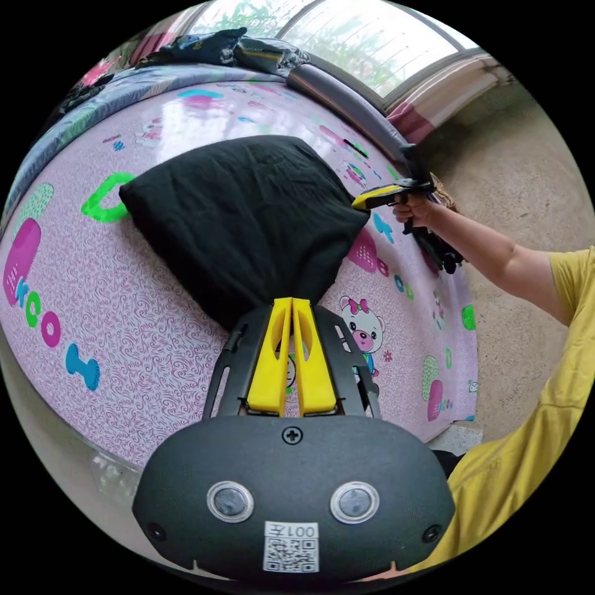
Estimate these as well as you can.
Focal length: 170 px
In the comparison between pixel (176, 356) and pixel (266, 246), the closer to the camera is pixel (176, 356).
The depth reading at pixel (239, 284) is 0.157 m.
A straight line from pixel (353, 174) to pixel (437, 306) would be 0.545 m long.
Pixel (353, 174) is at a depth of 0.446 m.
